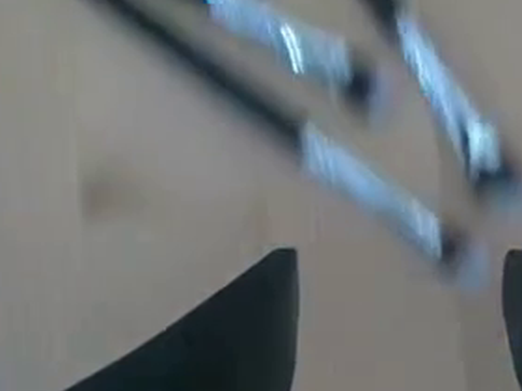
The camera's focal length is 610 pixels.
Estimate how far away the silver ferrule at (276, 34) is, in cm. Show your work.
True span ~ 4.5 cm
Edge pixels: (205, 0), (352, 72)
Apparent span = sqrt((352 - 205)**2 + (72 - 0)**2) = 164 px
Distance from the camera = focal length * true span / apparent span = 610 * 4.5 / 164 = 16.7 cm
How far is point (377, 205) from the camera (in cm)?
15.7
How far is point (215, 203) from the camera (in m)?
0.159
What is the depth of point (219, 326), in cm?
7.6
